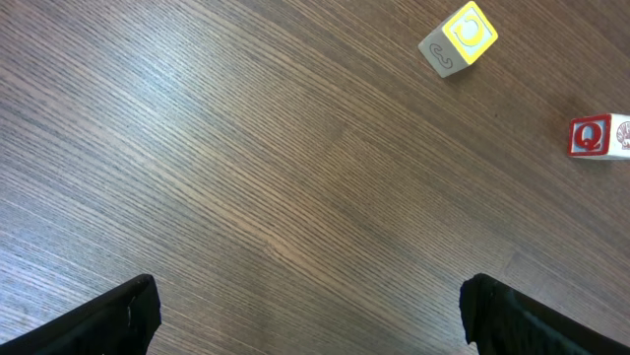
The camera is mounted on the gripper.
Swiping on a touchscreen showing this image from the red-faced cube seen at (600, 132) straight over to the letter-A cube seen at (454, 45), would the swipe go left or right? left
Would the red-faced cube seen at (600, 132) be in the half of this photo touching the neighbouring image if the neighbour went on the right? yes
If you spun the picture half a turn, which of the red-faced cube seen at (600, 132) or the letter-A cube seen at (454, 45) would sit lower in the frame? the letter-A cube
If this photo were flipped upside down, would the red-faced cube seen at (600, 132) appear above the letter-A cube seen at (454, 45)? yes
